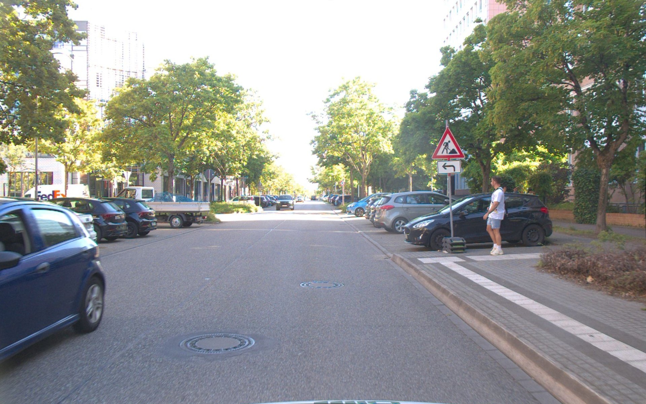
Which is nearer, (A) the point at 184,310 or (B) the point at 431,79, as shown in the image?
(A) the point at 184,310

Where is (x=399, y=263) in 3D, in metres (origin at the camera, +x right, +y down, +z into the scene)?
(1.65, 1.43, 12.66)

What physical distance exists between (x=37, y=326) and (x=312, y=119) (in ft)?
152

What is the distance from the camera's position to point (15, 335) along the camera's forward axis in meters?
4.57

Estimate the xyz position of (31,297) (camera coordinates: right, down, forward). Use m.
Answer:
(-2.64, 0.84, 4.85)

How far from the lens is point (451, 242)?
43.0 feet

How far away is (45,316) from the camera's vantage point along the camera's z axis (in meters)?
5.09

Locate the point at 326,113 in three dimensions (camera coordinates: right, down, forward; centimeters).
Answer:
(-16, -748, 5038)

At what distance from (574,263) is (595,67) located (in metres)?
10.6

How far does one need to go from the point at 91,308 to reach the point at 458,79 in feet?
73.5

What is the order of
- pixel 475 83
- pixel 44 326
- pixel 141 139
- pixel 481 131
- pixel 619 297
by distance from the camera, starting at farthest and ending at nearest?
pixel 141 139 > pixel 475 83 > pixel 481 131 > pixel 619 297 > pixel 44 326

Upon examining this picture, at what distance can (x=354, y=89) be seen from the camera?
5339 centimetres

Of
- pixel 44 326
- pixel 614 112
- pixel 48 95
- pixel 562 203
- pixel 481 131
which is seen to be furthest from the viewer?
pixel 562 203

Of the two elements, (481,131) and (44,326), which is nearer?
(44,326)

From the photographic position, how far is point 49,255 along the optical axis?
16.5 ft

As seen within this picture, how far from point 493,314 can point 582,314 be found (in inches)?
37.6

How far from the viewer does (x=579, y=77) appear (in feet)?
60.7

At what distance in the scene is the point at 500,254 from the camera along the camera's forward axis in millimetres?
12132

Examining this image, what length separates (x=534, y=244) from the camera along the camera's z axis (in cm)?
1382

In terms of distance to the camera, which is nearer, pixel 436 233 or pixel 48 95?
pixel 436 233

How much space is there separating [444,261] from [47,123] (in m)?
16.2

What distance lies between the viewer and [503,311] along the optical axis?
648cm

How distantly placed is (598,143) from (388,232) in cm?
812
